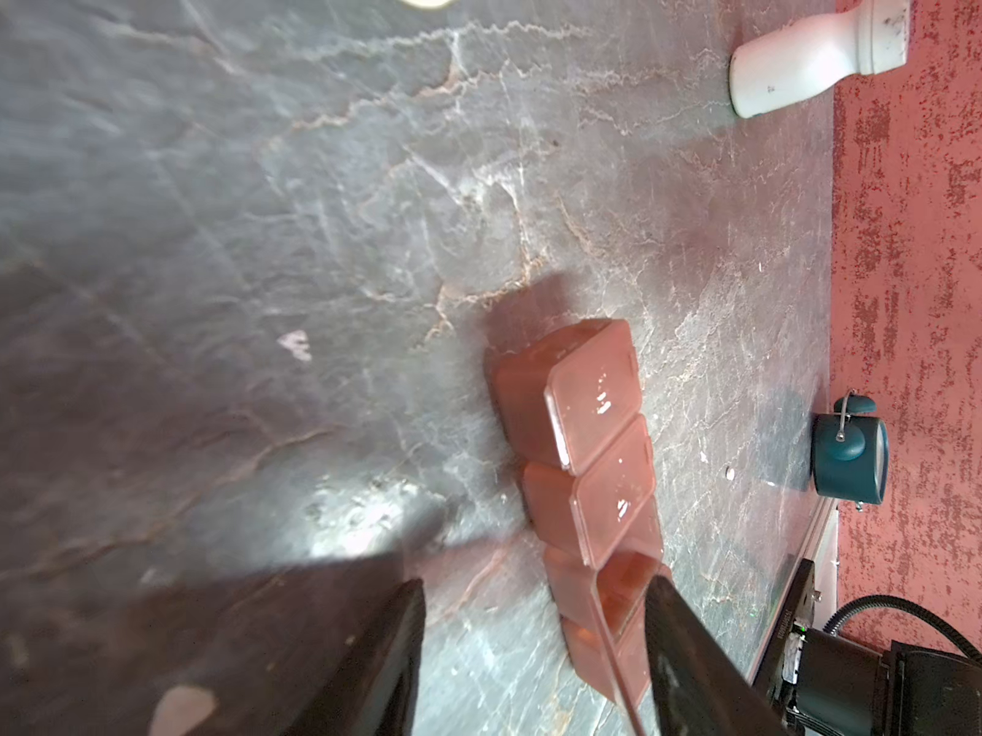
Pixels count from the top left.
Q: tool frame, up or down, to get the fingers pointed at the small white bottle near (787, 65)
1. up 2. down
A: 1. up
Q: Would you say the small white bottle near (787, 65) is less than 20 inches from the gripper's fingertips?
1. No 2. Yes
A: 2. Yes
